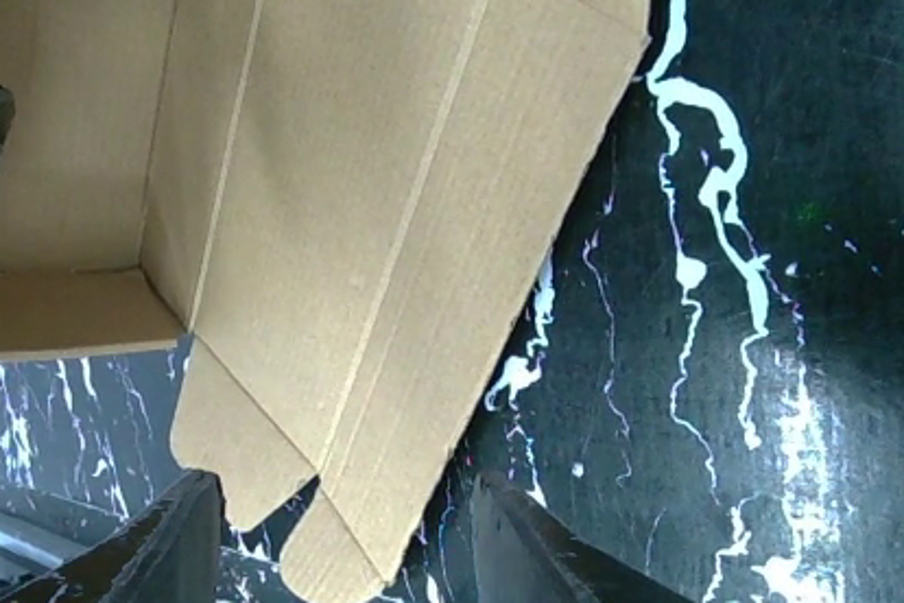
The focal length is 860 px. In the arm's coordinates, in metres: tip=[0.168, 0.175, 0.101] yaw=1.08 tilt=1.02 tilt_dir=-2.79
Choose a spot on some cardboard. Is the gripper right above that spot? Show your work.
Cardboard: pixel (304, 136)
Where the gripper would land: (642, 404)
Gap right in the picture ≈ -0.125 m
Gap up in the picture ≈ 0.065 m
Picture right, in the arm's axes = (cos(yaw), sin(yaw)) = (cos(1.08), sin(1.08)) = (0.471, 0.882)
Picture up, in the arm's axes = (-sin(yaw), cos(yaw)) = (-0.882, 0.471)
Move = gap right × picture right + gap up × picture up = -0.125 × (0.471, 0.882) + 0.065 × (-0.882, 0.471) = (-0.116, -0.080) m
Goal = tip + move = (0.168, 0.175) + (-0.116, -0.080) = (0.052, 0.095) m
Length of the move = √((-0.116)² + (-0.080)²) = 0.141 m
Lined up (within 0.02 m)? 0.141 ≥ 0.02, so no
